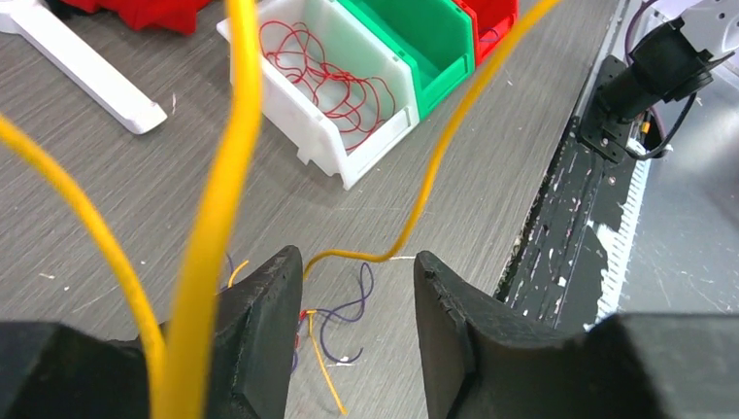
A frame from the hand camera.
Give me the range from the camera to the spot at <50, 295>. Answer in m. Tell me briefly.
Somewhere near 0.316 meters.
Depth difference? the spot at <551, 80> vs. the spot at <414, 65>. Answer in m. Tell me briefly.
By about 0.184 meters.
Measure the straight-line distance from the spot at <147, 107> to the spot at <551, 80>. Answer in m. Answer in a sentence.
My estimate is 0.523 meters.
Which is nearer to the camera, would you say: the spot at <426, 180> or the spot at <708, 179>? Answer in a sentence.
It looks like the spot at <426, 180> is nearer.
